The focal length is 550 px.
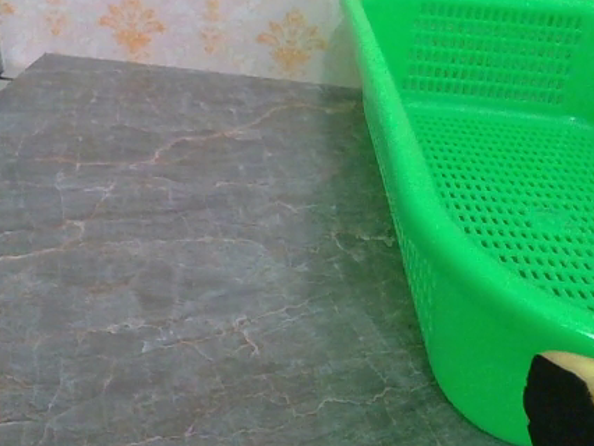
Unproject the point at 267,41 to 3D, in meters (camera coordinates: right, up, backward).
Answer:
(-0.026, 0.160, -0.473)

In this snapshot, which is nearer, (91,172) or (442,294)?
(442,294)

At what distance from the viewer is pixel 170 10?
1.504 feet

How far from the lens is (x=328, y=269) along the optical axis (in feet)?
0.964

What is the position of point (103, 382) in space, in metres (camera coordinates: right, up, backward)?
(-0.078, -0.065, -0.221)

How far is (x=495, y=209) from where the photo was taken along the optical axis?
349 mm

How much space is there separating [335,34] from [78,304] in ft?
1.065

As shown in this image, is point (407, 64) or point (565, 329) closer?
point (565, 329)

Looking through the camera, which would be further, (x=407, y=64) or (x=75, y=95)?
(x=407, y=64)

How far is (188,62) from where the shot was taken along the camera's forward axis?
0.485 meters

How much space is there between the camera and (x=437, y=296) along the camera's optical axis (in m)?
0.208

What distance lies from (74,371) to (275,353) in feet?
0.279

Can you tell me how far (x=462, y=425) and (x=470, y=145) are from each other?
23.9 centimetres

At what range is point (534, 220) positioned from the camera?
345 millimetres

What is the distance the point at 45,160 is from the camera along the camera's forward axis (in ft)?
1.117

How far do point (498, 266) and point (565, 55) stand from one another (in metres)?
0.367

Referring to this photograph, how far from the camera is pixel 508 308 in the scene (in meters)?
0.152

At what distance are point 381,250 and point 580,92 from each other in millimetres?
265

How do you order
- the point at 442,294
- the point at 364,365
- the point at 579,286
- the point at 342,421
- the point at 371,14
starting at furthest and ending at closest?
the point at 371,14
the point at 579,286
the point at 364,365
the point at 342,421
the point at 442,294

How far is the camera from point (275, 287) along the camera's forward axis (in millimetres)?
278

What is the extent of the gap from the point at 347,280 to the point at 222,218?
0.267ft

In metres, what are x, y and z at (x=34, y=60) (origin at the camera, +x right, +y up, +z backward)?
(-0.247, 0.152, -0.485)

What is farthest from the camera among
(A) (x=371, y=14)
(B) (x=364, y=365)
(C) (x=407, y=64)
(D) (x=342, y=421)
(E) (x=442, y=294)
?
(C) (x=407, y=64)
